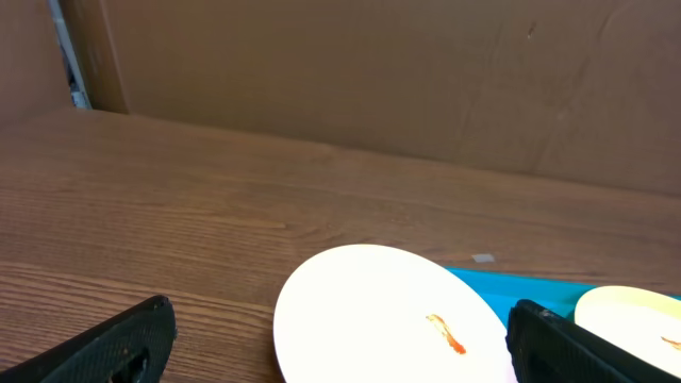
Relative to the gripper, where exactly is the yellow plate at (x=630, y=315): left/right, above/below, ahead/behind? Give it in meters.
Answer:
0.284 metres right, 0.184 metres down, 0.179 metres forward
